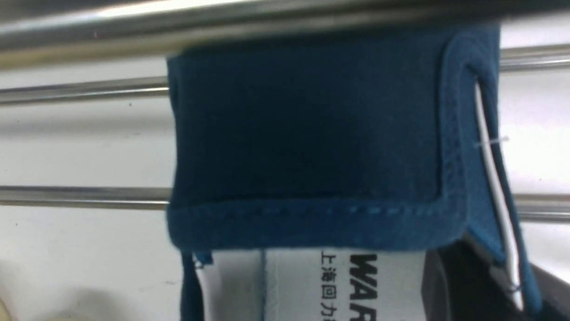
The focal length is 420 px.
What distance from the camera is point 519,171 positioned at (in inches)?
8.87

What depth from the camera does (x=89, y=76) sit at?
1.092 ft

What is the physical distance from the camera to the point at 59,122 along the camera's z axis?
13.07 inches

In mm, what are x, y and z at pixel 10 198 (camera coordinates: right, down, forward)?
(-214, 30, 332)

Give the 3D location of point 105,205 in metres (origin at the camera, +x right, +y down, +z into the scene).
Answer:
(-0.127, 0.032, 0.300)

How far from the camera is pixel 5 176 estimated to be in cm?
34.0

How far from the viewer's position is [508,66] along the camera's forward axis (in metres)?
0.237

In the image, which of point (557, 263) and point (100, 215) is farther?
point (100, 215)

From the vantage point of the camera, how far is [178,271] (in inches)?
10.64

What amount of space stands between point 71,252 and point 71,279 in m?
0.019

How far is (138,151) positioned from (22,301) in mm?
136

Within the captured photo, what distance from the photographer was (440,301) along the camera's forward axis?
0.087 metres

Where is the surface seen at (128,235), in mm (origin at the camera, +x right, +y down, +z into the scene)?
(-107, 51, 290)

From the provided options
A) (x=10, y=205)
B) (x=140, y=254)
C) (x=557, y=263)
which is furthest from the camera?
(x=10, y=205)

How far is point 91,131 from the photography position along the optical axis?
1.051 ft

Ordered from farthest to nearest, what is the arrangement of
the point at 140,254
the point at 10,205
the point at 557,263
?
the point at 10,205 → the point at 140,254 → the point at 557,263

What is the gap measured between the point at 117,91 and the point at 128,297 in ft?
0.485

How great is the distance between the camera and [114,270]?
0.941 ft

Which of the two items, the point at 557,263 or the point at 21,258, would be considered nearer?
the point at 557,263

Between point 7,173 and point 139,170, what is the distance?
12.5 cm

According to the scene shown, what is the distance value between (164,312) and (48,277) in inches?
3.93

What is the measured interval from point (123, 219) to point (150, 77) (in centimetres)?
10.4
